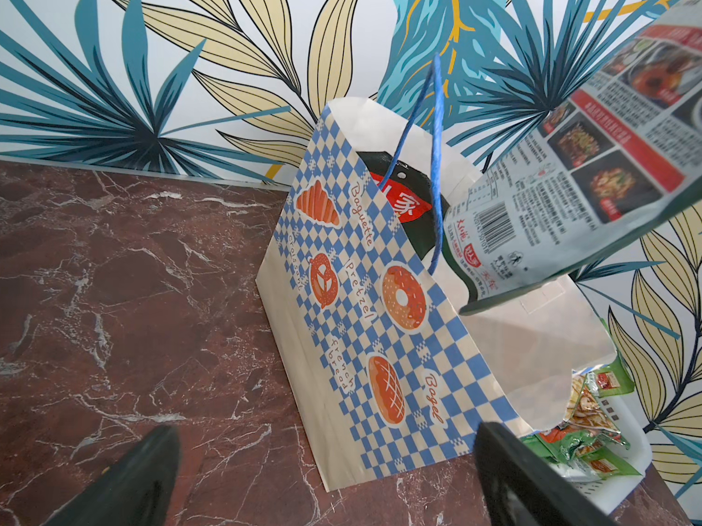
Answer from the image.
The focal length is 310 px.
What depth would a depth sensor at the camera report for the surface at x=337, y=205?
=> The distance from the camera to the surface at x=337, y=205 is 0.289 m.
Can you tell how far the surface at x=623, y=296 is from the camera?
=> Seen from the camera, the surface at x=623, y=296 lies at a depth of 0.725 m.
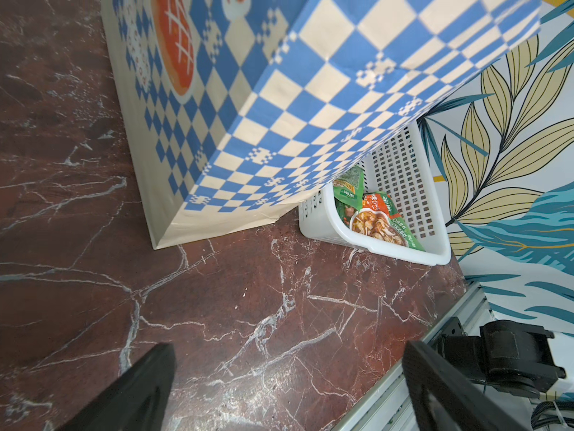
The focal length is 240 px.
What depth would a depth sensor at the camera report for the surface at x=46, y=409?
=> The distance from the camera to the surface at x=46, y=409 is 0.170 m.
Can you tell how far the surface at x=211, y=283 is from the camera?
=> Seen from the camera, the surface at x=211, y=283 lies at a depth of 0.262 m.
